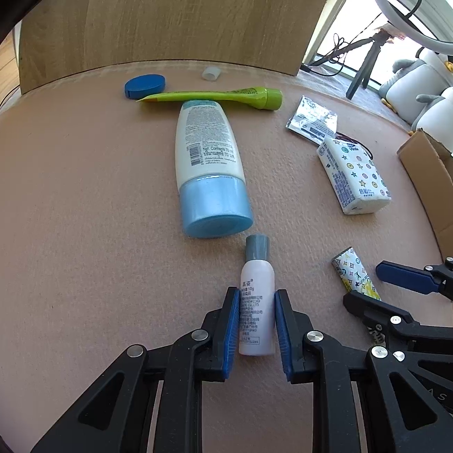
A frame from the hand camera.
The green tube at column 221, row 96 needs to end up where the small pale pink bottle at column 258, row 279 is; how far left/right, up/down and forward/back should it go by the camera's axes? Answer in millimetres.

right by 36 millimetres; down by 163 millimetres; back by 60 millimetres

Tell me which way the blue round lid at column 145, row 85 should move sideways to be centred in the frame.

right

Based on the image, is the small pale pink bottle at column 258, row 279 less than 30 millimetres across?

yep

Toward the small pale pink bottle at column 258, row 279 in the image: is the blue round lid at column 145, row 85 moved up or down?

down

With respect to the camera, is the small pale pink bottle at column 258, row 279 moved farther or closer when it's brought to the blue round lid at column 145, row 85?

farther

